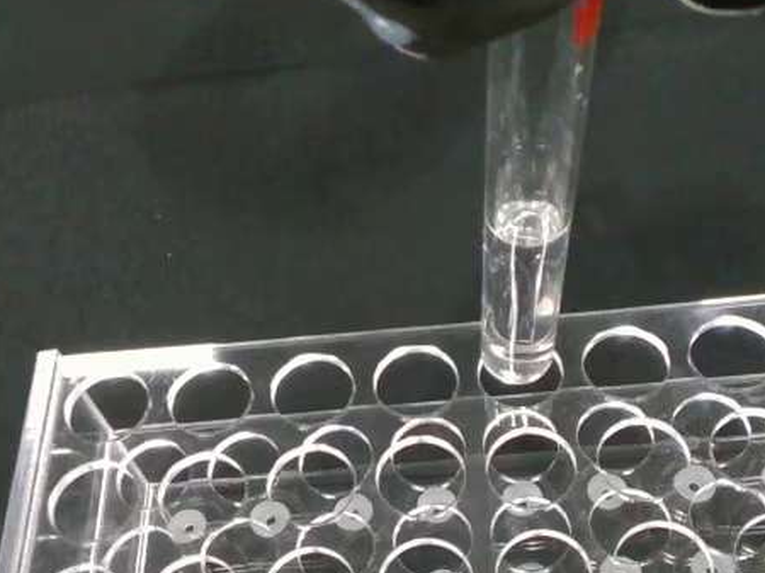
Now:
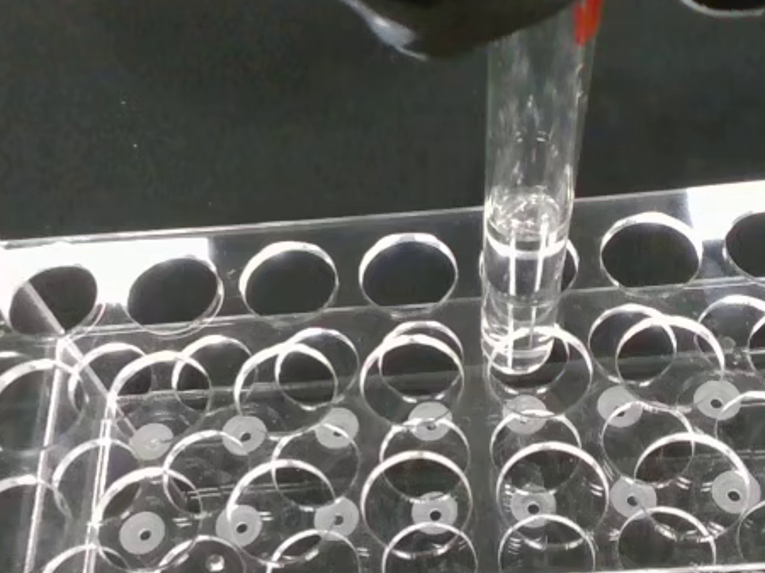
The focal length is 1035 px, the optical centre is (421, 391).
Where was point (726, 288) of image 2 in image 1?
[696, 387]
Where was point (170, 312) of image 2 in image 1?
[202, 406]
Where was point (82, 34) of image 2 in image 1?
[120, 154]
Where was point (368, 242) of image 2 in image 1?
[380, 353]
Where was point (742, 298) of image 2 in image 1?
[711, 395]
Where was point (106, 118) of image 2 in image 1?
[142, 230]
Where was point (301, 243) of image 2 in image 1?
[322, 355]
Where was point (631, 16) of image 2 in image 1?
[614, 132]
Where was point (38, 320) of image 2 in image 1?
[91, 422]
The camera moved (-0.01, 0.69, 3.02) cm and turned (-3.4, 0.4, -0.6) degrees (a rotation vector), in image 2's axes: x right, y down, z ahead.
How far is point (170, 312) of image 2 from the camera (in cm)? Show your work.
Match in image 1: (202, 406)
Lens distortion: small
Corrected for the turn = (202, 406) rotated by (3.4, -0.4, 0.6) degrees = (194, 342)
Shift in y = 342 - 312 = 30 px
Pixels from centre = 342 - 391 = -49 px
Depth = (focal length × move down - pixels from centre × move ahead) / shift = (1035 × 0.69 - (-49) × 3.02) / 30 = (714.15 - (-147.98)) / 30 = 862.13 / 30 = 28.7 cm
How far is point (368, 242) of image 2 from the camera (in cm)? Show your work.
Match in image 1: (380, 353)
Lens distortion: small
Corrected for the turn = (380, 353) rotated by (3.4, -0.4, 0.6) degrees = (373, 291)
Shift in y = 291 - 242 = 49 px
Pixels from centre = 291 - 391 = -100 px
Depth = (focal length × move down - pixels from centre × move ahead) / shift = (1035 × 0.69 - (-100) × 3.02) / 49 = (714.15 - (-302)) / 49 = 1016.15 / 49 = 20.7 cm
